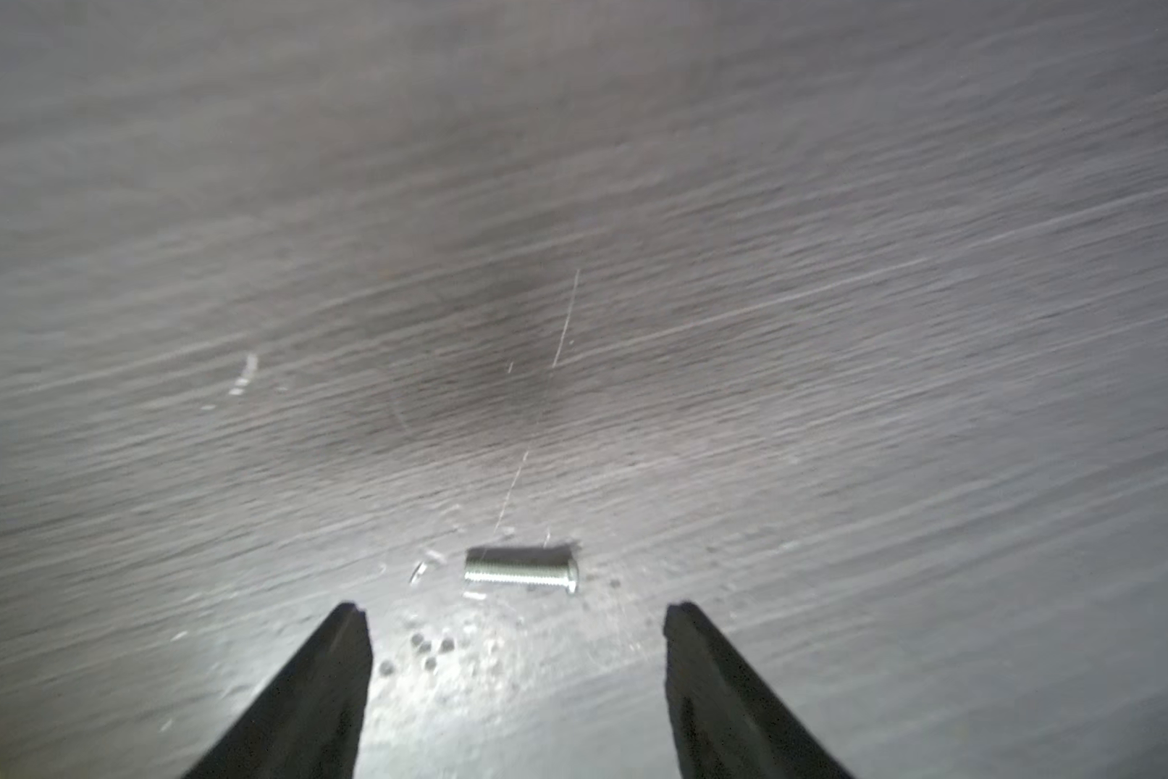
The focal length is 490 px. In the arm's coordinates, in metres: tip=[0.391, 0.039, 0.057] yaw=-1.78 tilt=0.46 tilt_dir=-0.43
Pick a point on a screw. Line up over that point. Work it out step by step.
Screw: at (490, 566)
Spot straight below the gripper: (513, 531)
Gap right in the picture: about -0.007 m
Gap up in the picture: about -0.010 m
Picture right, in the arm's axes = (cos(yaw), sin(yaw)) = (cos(-1.78), sin(-1.78)) = (-0.208, -0.978)
Picture up, in the arm's axes = (-sin(yaw), cos(yaw)) = (0.978, -0.208)
Move = gap right * picture right + gap up * picture up = -0.007 * (-0.208, -0.978) + (-0.010) * (0.978, -0.208) = (-0.008, 0.009) m
New position = tip + move = (0.391, 0.039) + (-0.008, 0.009) = (0.383, 0.048) m
Length of the move = sqrt((-0.008)^2 + 0.009^2) = 0.012 m
Lined up already (within 0.02 m)? 0.012 < 0.02, so yes
